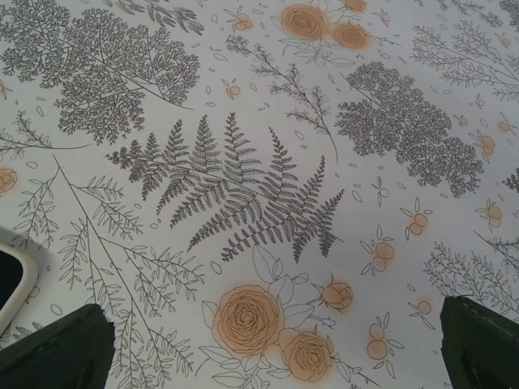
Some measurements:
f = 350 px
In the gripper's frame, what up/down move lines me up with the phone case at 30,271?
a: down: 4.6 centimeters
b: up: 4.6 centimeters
a

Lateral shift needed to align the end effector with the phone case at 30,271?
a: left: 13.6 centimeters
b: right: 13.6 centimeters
a

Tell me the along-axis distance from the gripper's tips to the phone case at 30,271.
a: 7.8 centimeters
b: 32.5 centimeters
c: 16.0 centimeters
a

